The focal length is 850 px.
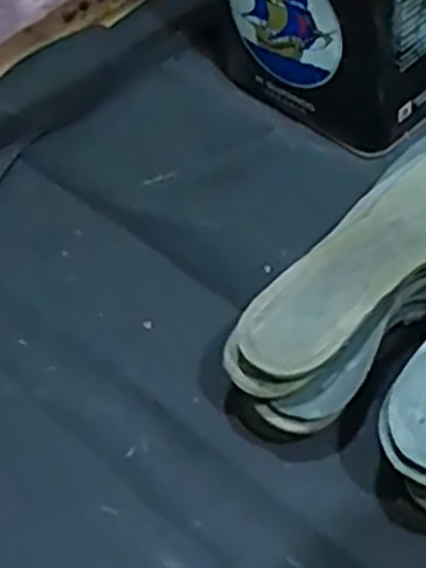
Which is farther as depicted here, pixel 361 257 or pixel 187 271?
pixel 187 271

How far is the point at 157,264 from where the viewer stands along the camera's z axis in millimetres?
588

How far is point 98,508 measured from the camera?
18.60 inches

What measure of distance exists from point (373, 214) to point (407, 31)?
0.13 metres

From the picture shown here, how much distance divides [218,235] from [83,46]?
0.820 feet

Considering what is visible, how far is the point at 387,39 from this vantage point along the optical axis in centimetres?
52.3

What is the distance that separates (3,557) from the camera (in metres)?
0.47

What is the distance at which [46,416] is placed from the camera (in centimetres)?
52.2

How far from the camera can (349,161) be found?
1.927 ft

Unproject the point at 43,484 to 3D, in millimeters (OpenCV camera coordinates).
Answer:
(-94, 112, 496)

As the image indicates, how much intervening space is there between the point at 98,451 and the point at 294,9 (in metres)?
0.31

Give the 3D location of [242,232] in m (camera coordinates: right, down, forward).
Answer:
(0.021, -0.037, 0.589)

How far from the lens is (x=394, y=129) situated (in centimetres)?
59.3

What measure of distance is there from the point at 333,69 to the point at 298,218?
106mm

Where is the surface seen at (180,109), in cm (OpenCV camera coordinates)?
(-2.6, -14.2, 67.5)

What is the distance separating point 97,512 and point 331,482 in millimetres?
127

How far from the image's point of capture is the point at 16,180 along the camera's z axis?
0.64 meters

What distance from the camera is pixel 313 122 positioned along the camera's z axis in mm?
621

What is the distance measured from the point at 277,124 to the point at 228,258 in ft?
0.42
